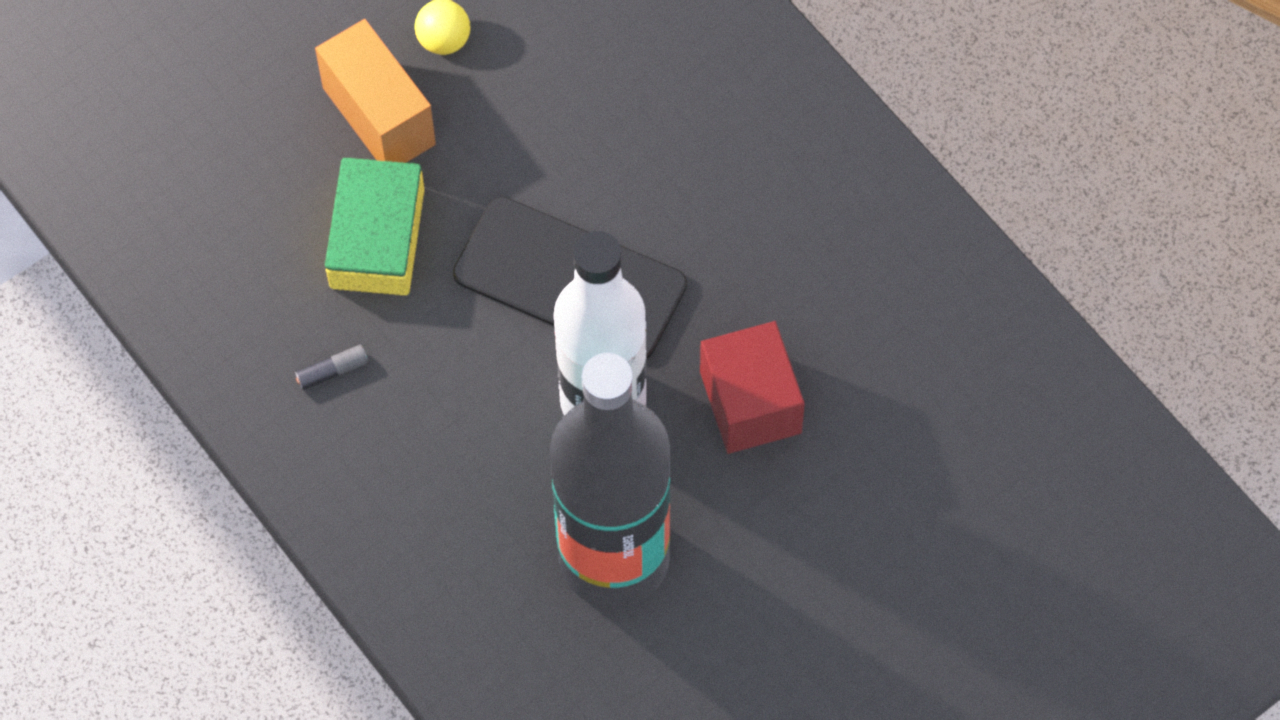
i need the depth for the ball at column 442, row 27
Measure in feet. It's about 7.7 ft away.
how far past the bottle at column 598, row 318 is pixel column 218, row 647, depth-wise
Measure in feet. 2.8 ft more distance.
What's the z-distance of the phone at column 540, row 265 from the camera? Measure in feet. Approximately 7.6 ft.
Guess how far the battery at column 331, row 367 is from the lens. Measure in feet. It's about 7.4 ft away.
I'd like to know the distance between the battery at column 331, row 367 and the ball at column 442, row 27. Measure in feet. Roughly 0.9 ft in a straight line.
